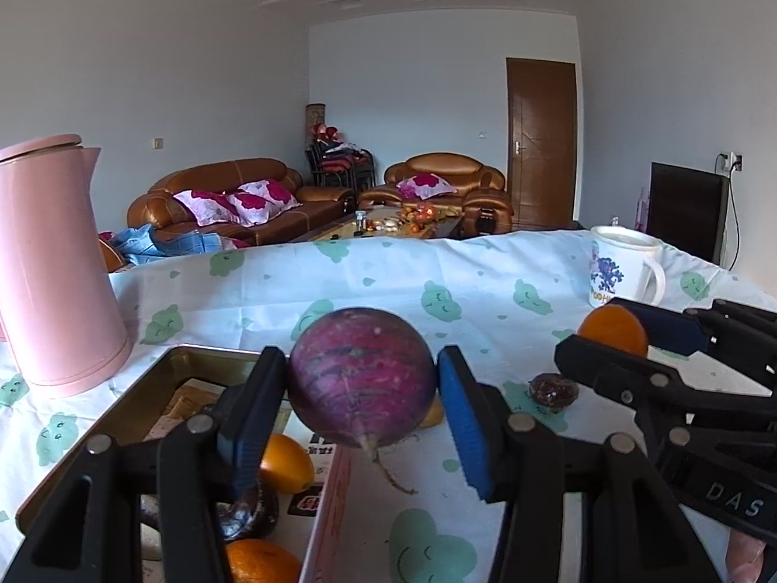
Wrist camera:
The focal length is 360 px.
Does the round purple beet have a width larger than 80 millimetres? (yes/no)
no
Work out the camera-relative left/right, up/down and forward/back move that takes the round purple beet at x=362, y=371 to the spot where the small yellow fruit at x=288, y=471 is.
40 millimetres to the left, 81 millimetres down, 65 millimetres forward
